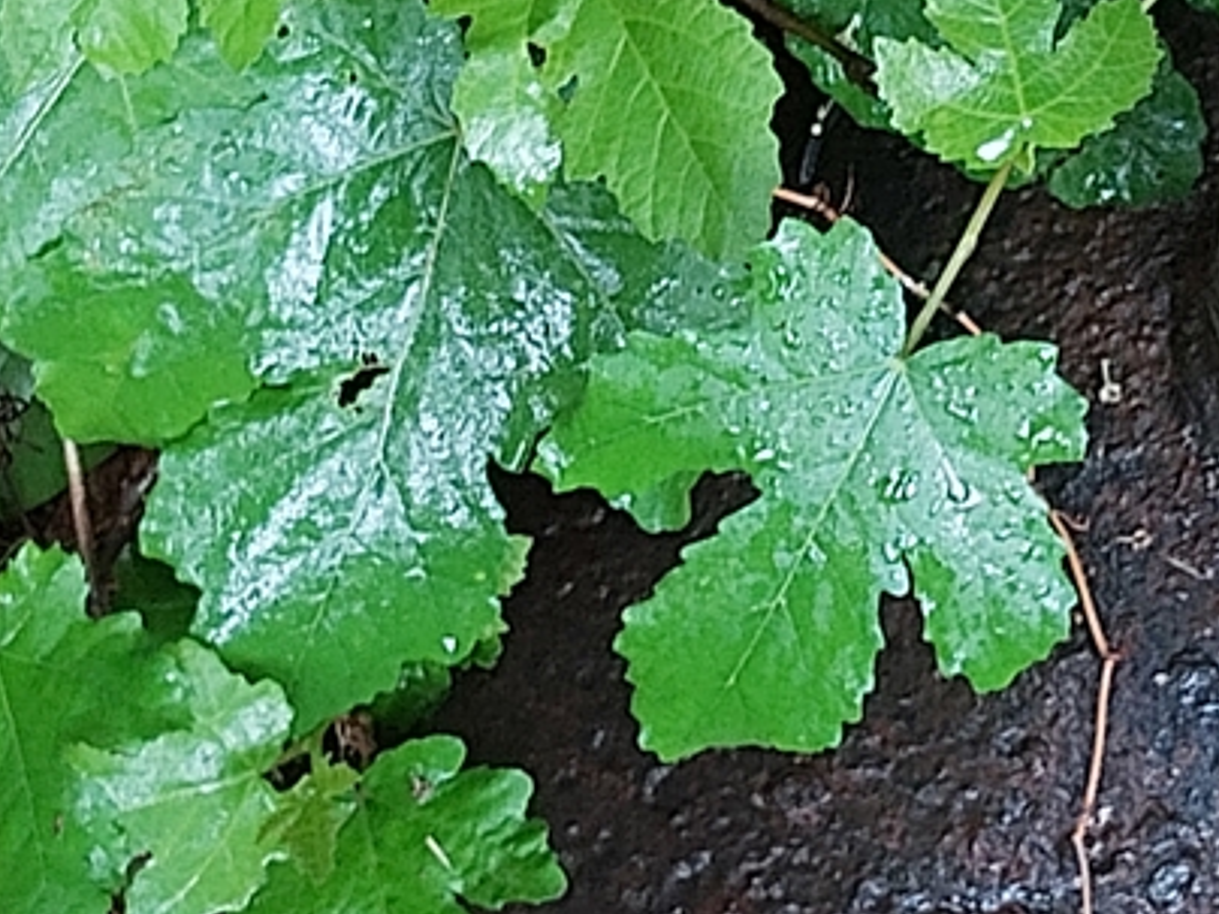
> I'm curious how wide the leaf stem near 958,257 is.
3 mm.
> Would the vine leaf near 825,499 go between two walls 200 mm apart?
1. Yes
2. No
1
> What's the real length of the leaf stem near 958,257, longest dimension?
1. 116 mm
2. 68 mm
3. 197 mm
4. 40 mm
4
